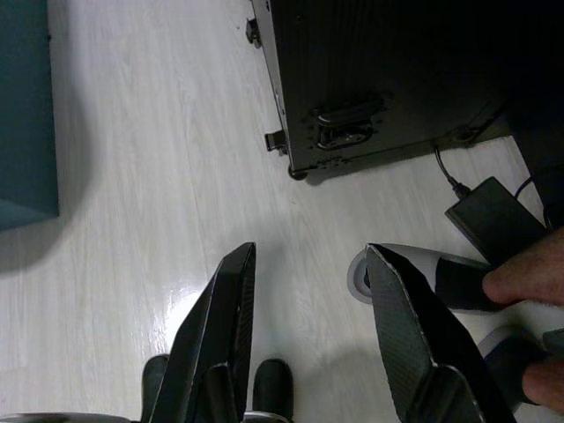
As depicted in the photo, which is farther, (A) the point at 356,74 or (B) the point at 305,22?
(A) the point at 356,74

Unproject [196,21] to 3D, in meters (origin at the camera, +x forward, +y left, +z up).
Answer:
(0.896, 0.216, 0.468)

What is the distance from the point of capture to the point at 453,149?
0.727 m

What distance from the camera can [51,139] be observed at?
813mm

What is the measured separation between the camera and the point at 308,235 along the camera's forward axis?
708mm

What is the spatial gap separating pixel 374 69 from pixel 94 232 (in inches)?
25.61

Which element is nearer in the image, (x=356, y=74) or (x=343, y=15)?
(x=343, y=15)

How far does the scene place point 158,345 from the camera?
26.57 inches

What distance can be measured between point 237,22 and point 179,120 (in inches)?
11.54

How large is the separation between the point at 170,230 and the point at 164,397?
71.1cm

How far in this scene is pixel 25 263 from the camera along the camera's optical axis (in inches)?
29.37

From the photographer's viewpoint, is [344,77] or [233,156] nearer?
[344,77]

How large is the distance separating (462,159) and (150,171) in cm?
65.9

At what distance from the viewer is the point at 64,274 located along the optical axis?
2.397ft

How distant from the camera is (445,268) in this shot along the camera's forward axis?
61.8 cm

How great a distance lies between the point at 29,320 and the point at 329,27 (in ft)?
2.549

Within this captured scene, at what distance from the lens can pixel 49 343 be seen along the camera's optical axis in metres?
0.696

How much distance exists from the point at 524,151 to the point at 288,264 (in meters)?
0.513

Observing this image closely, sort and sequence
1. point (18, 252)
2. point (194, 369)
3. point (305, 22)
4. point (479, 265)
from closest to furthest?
point (194, 369) < point (305, 22) < point (479, 265) < point (18, 252)

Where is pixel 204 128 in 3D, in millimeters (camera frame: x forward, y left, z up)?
(806, 176, 179)

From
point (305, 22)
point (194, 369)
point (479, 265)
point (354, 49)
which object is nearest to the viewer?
point (194, 369)

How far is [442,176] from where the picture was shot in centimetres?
72.1

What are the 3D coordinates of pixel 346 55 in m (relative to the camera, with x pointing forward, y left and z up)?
(0.351, -0.064, 0.150)
